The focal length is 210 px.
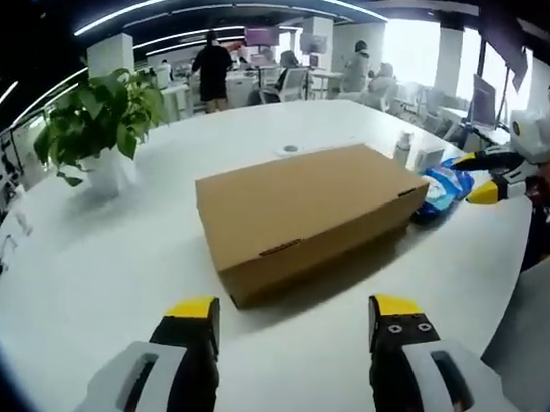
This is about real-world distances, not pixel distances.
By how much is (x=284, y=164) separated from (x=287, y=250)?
0.143m

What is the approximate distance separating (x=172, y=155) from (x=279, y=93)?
7.276 ft

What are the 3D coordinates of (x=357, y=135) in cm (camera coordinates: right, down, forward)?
(27.2, -23.5, 64.0)

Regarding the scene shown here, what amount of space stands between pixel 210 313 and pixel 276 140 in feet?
1.872

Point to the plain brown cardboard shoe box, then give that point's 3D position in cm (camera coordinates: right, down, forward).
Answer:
[306,212], at (3.2, 0.6, 21.6)

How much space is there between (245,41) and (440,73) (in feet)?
13.163

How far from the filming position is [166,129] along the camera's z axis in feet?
2.654

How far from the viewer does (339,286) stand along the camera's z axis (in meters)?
0.243

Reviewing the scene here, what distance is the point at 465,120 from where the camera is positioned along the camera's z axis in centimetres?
63.7

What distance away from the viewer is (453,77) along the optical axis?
257.6 cm

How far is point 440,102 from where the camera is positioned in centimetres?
237.9

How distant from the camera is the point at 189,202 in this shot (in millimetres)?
390

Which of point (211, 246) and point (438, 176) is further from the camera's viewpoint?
point (438, 176)

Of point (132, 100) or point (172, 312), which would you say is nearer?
point (172, 312)

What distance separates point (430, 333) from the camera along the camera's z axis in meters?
0.061

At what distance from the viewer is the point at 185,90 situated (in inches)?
101.29

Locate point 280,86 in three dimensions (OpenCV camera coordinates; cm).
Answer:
(4.1, -147.4, 232.7)

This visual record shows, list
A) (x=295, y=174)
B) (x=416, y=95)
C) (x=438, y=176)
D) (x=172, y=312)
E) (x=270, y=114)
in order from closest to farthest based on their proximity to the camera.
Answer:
(x=172, y=312) < (x=295, y=174) < (x=438, y=176) < (x=270, y=114) < (x=416, y=95)

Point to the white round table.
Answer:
(116, 287)
